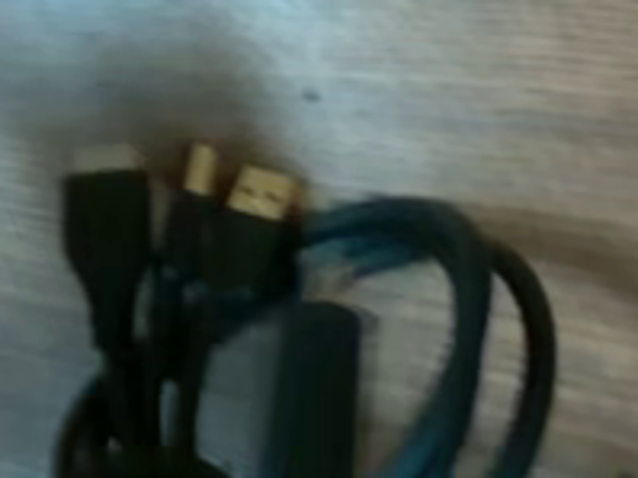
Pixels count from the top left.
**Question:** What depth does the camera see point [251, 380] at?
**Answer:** About 24.1 cm.

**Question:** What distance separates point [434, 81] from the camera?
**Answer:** Roughly 22.0 cm.

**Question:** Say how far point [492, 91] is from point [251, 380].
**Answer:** About 8.5 cm apart.

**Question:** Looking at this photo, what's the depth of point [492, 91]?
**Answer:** 21.5 cm or so.

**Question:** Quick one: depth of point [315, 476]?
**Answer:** The depth is 8.9 cm.

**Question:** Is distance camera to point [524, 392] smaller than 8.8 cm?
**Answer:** No.

